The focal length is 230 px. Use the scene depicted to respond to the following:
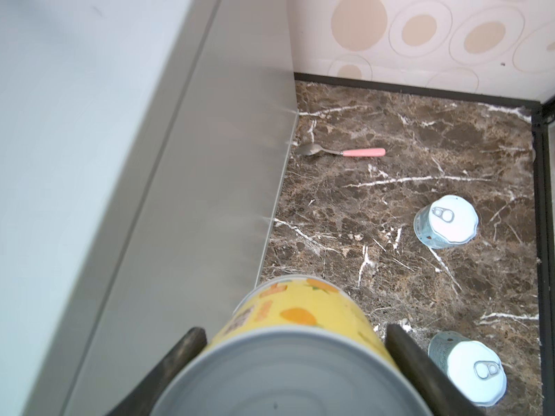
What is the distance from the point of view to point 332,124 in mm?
497

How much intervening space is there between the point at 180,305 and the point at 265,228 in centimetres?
24.2

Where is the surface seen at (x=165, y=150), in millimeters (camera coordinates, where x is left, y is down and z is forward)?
(66, -32, 144)

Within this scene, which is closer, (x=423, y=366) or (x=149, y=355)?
(x=423, y=366)

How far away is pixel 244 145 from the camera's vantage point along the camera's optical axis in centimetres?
26.0

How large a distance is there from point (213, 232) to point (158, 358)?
99 millimetres

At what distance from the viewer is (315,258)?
1.421 ft

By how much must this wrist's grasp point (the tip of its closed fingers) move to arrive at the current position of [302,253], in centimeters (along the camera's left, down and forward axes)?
(-4.2, 3.1, 34.4)

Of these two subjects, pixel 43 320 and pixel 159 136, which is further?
pixel 159 136

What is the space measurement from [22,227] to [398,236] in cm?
45.8

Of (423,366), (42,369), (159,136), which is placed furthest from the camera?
(159,136)

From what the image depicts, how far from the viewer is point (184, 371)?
6.2cm

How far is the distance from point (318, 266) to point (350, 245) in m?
0.071

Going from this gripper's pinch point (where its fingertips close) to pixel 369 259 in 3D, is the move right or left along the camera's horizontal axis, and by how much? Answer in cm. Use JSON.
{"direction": "right", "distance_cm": 16.4}

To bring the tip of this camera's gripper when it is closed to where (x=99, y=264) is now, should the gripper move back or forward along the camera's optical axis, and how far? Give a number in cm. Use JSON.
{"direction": "forward", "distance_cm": 2.2}

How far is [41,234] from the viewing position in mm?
116

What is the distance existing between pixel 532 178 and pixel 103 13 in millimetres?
642

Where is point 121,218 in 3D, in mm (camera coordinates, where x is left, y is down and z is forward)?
(78, 5, 123)

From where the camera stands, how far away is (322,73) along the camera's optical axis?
55.6 cm

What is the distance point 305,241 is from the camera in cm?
44.4

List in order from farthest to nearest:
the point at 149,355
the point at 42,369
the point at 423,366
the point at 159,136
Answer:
the point at 149,355
the point at 159,136
the point at 42,369
the point at 423,366

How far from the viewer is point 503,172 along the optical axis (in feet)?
1.357

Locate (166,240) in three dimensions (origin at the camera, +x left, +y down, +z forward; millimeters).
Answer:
(73, 20, 162)

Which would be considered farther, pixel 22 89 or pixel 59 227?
pixel 22 89

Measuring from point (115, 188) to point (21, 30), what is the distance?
13.1cm

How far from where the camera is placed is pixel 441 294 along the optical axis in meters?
0.383

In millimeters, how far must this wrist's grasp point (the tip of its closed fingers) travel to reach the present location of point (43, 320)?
104
